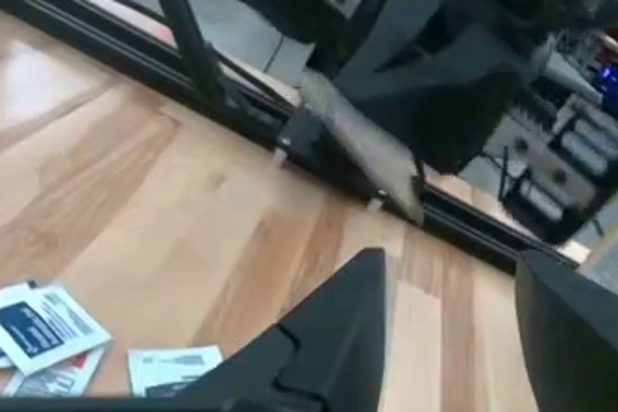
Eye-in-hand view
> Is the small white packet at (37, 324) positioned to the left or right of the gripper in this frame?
Left, as far as I can tell.
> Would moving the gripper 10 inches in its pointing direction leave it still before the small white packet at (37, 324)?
No.
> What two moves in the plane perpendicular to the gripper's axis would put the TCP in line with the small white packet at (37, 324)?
Shift 8.0 inches to the left and 5.3 inches down.
